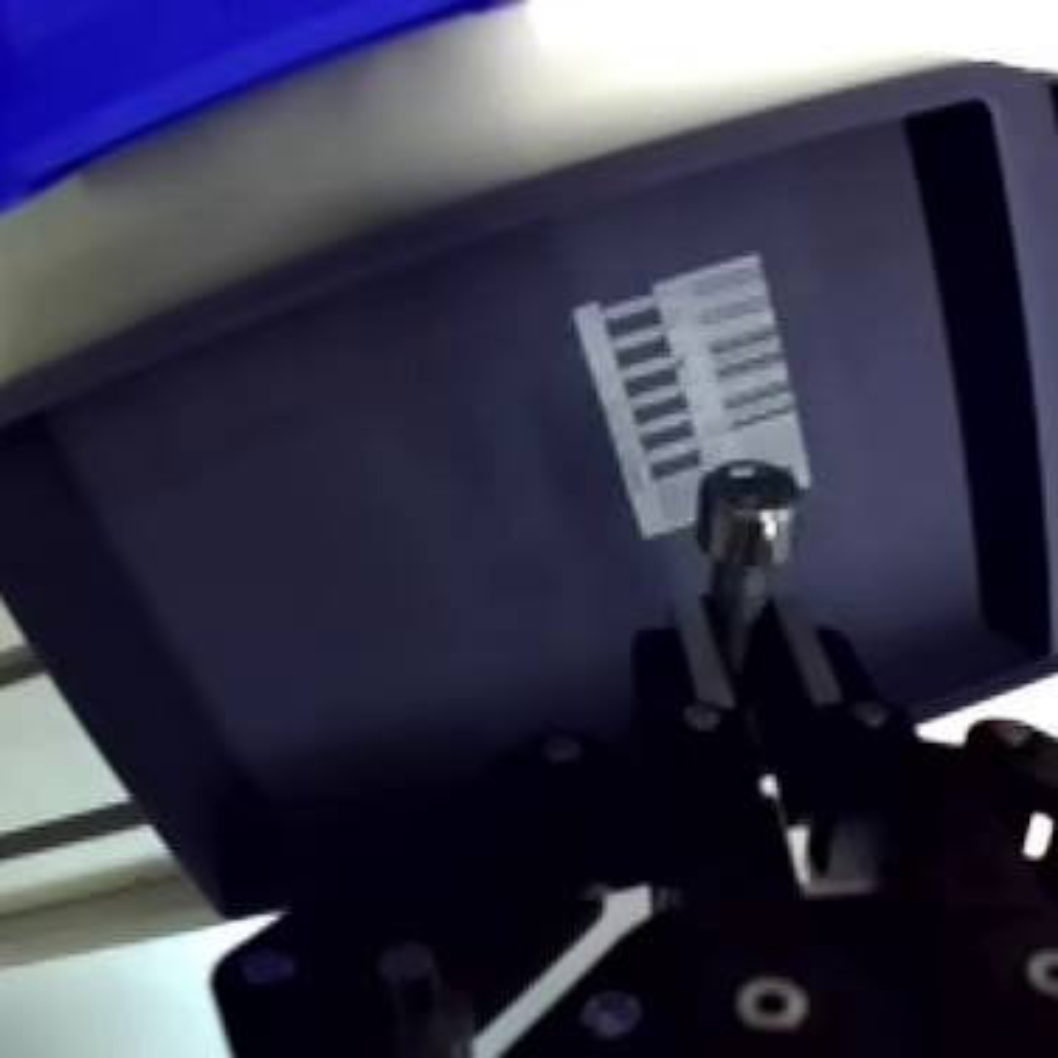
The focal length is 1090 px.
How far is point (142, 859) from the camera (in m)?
0.260
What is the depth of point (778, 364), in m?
0.200
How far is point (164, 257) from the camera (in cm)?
18.8
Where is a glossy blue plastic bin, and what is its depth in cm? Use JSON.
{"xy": [35, 88], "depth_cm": 15.5}
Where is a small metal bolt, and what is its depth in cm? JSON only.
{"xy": [747, 516], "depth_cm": 16.2}
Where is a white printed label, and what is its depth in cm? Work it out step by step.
Location: (687, 389)
Opposite edges: (608, 425), (785, 370)
Size in pixels = √((785 - 608)² + (425 - 370)²) = 185 px
Real size ≈ 3.6 cm
Distance from the camera = focal length × real size / size in pixels = 1090 × 3.6 / 185 = 21.2 cm
